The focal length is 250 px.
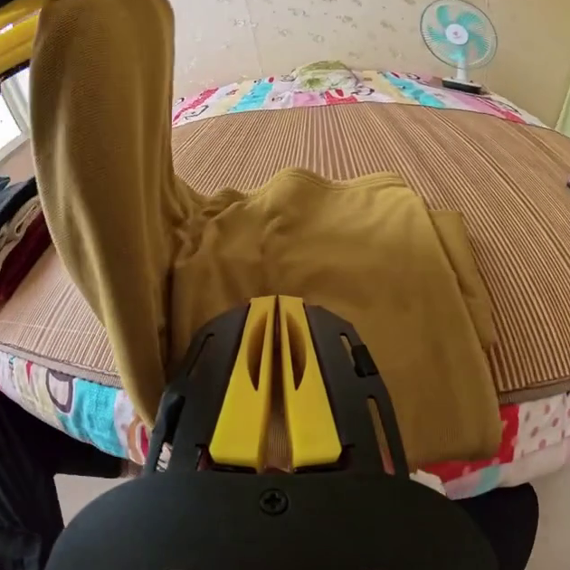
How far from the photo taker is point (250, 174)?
1.546 feet

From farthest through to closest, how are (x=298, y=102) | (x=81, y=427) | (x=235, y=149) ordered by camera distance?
(x=298, y=102)
(x=235, y=149)
(x=81, y=427)

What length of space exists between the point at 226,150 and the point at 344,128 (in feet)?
0.983

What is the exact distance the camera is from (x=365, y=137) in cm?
53.0

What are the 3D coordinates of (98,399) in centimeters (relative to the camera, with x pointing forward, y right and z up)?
(21.1, -20.2, -12.0)

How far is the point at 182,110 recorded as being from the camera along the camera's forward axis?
1.084 metres

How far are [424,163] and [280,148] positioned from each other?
12.11 inches

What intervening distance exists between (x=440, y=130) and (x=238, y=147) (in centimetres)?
53.1

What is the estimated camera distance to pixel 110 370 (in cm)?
21.9

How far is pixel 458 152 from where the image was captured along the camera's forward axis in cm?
45.7

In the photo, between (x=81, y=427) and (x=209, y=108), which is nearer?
(x=81, y=427)

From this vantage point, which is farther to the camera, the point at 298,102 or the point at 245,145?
the point at 298,102

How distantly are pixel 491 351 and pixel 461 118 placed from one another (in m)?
0.822

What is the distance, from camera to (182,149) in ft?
2.134

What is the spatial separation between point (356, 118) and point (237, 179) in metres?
0.427

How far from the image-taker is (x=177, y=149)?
25.90 inches

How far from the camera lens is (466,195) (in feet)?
1.151

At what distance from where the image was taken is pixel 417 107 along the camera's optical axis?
69.1cm

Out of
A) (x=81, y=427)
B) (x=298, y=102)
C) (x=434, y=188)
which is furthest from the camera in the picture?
(x=298, y=102)

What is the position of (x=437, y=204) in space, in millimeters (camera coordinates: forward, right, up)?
(342, 232, 127)

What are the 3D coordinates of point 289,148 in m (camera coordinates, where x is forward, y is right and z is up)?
(0.526, 0.013, 0.303)

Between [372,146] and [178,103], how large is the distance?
1412 mm

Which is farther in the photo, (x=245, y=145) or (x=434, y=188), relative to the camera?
(x=245, y=145)
